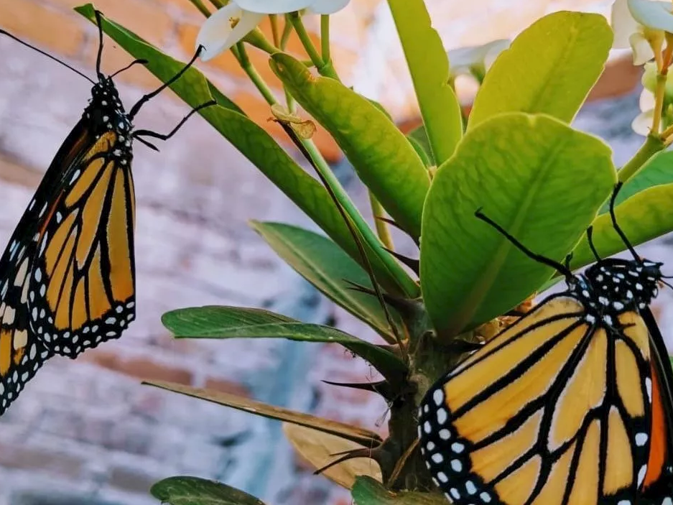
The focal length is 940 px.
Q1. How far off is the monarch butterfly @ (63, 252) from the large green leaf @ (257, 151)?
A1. Approximately 2.1 inches

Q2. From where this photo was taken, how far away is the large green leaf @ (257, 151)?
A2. Approximately 4.8 inches

